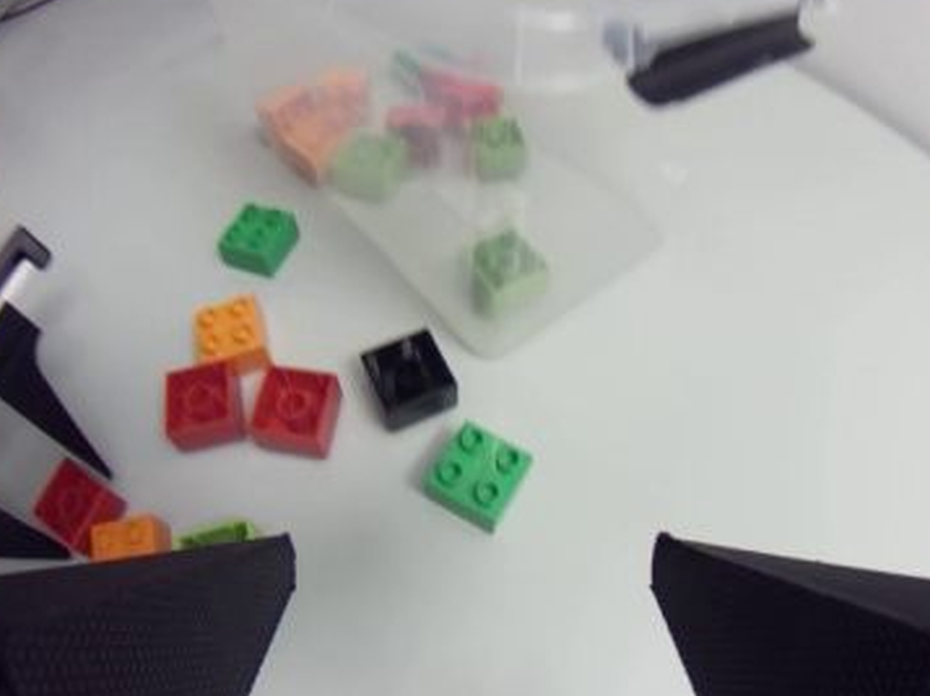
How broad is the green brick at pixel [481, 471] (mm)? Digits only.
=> 34
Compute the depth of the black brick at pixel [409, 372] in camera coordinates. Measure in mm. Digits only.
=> 248
